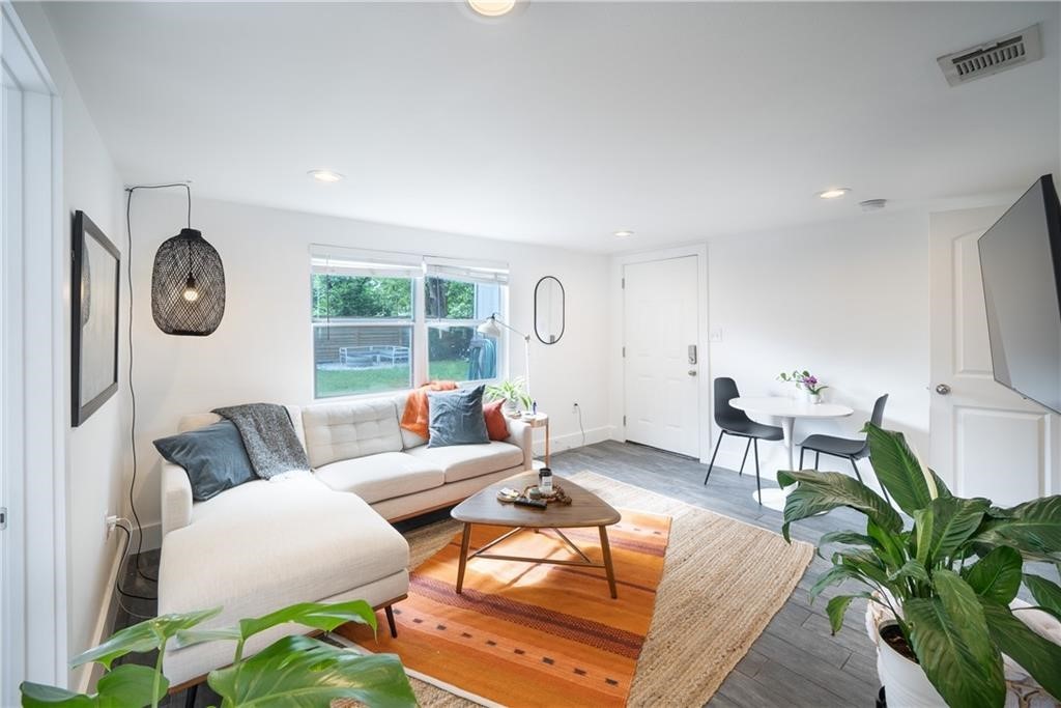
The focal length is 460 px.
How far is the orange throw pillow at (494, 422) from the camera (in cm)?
366.4
